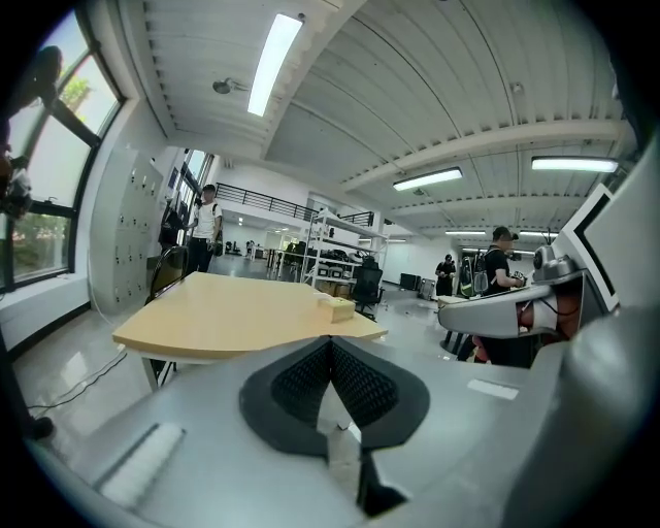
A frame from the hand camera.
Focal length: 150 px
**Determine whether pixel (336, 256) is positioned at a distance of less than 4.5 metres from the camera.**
yes

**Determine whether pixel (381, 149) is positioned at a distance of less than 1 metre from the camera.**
no

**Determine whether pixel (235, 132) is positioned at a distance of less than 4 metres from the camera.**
yes

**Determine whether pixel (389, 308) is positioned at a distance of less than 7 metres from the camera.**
yes

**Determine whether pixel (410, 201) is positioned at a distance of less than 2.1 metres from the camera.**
no

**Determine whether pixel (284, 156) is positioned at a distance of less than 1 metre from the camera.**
no

